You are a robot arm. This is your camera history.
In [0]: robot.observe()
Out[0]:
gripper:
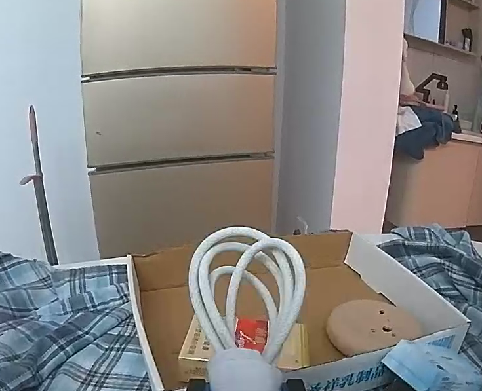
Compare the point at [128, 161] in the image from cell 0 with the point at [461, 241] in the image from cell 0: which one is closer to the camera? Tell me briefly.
The point at [461, 241] in the image from cell 0 is nearer the lens.
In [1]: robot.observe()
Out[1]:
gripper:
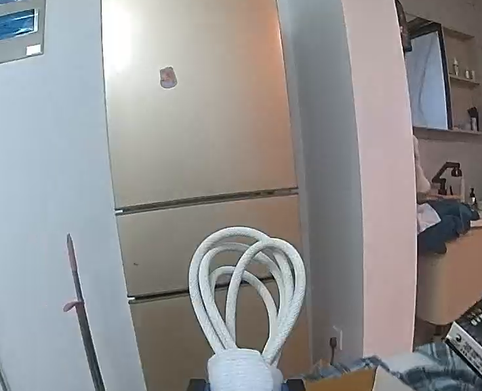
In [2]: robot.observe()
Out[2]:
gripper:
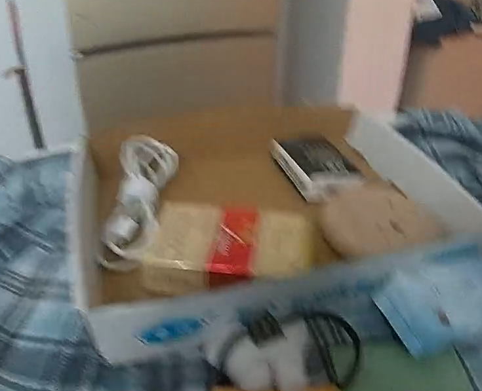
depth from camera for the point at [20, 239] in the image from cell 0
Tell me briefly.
That's 1.470 meters.
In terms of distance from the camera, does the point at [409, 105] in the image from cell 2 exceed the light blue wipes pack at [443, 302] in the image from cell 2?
Yes
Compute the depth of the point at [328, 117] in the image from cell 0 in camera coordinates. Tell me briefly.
The camera is 1.353 meters from the point at [328, 117] in the image from cell 0.
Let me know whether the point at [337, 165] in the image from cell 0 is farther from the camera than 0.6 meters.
Yes
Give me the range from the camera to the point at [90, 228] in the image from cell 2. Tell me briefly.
Estimated at 0.232 meters.
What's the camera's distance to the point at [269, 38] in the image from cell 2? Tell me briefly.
The camera is 1.011 meters from the point at [269, 38] in the image from cell 2.
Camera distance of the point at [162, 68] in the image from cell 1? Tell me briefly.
It's roughly 1.075 meters from the lens.
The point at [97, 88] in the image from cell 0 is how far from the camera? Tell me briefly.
It's 0.966 meters away.
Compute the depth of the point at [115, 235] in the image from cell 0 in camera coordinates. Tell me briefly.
It's about 1.081 meters away.
